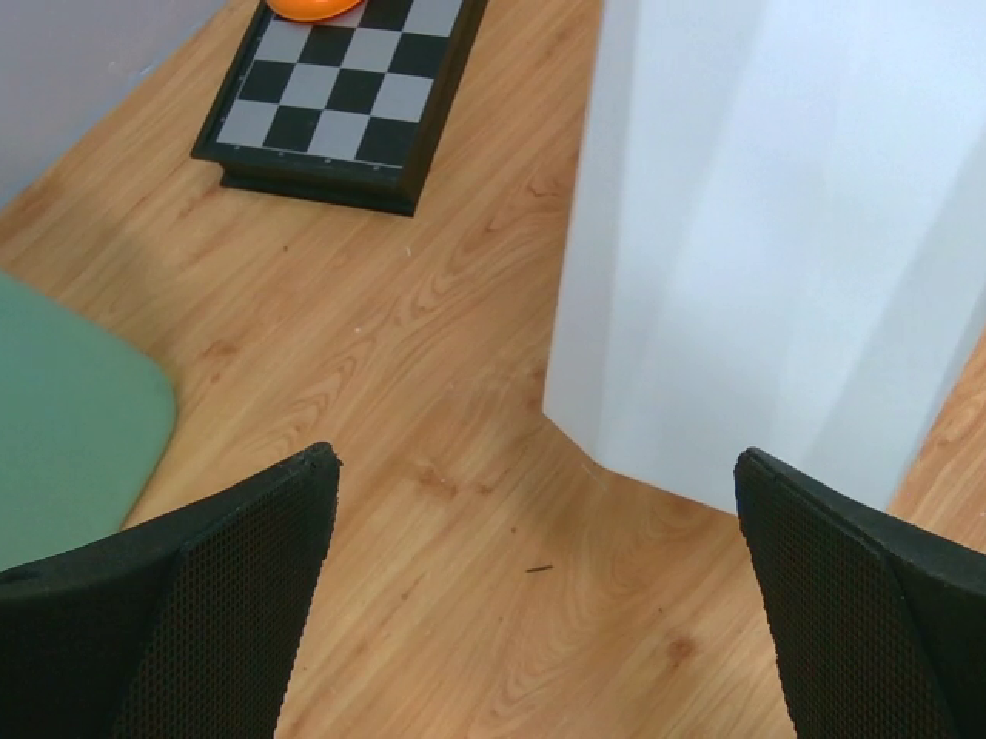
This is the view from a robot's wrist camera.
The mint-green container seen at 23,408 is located 30.2 centimetres from the end effector's fingertips.
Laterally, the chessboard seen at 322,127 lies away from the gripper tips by 15.2 centimetres to the left.
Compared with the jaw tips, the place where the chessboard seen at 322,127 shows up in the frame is higher.
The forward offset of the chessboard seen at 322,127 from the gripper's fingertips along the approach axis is 33.5 centimetres.
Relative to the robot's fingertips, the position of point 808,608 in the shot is lower.
